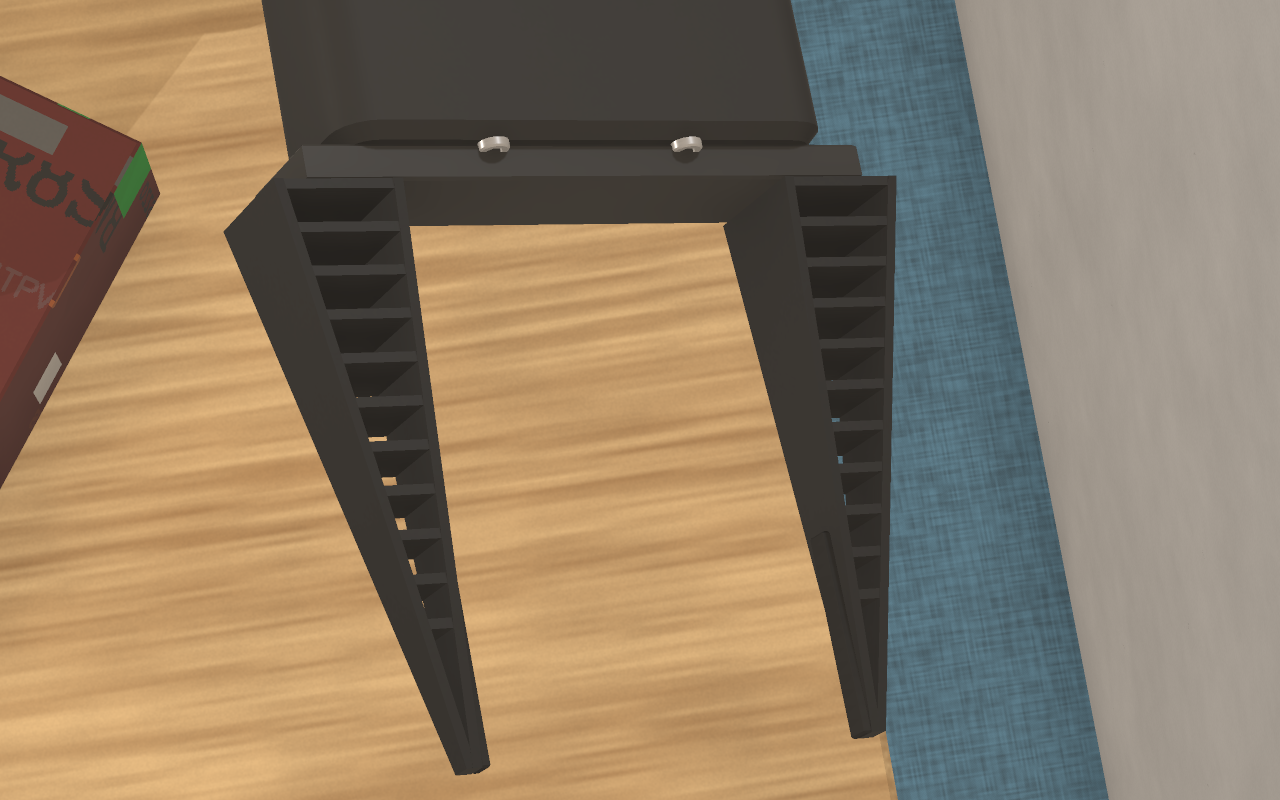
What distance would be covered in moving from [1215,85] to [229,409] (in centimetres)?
38.0

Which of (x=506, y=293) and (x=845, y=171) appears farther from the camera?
(x=506, y=293)

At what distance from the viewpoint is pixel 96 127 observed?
0.871 m

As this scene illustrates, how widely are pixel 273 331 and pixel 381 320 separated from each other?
1.9 centimetres

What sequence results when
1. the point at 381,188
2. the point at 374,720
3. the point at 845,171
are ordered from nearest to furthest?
the point at 381,188 < the point at 845,171 < the point at 374,720

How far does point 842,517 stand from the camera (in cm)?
56.5

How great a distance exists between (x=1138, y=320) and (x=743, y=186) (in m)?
0.750

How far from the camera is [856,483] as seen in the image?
22.63 inches

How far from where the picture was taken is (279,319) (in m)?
0.542

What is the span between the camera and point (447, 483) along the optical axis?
2.937 feet

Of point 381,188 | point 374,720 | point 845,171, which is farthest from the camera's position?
point 374,720

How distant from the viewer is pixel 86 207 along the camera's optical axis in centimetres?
86.6

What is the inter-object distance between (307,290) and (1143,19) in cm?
73.3

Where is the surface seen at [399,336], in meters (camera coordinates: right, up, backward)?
(-0.036, 0.010, -0.542)

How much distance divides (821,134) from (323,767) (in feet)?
2.498

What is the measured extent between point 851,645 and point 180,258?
1.262 ft

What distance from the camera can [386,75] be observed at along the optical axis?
1.787 ft

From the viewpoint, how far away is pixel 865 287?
0.585 meters

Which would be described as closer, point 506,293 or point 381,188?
point 381,188

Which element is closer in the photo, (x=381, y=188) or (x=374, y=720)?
(x=381, y=188)

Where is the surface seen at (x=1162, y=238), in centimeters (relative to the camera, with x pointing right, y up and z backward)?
(18.1, 5.6, -124.5)

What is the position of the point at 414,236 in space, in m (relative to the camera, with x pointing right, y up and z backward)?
(-0.057, 0.041, -0.911)

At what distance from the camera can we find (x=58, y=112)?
87.2 centimetres
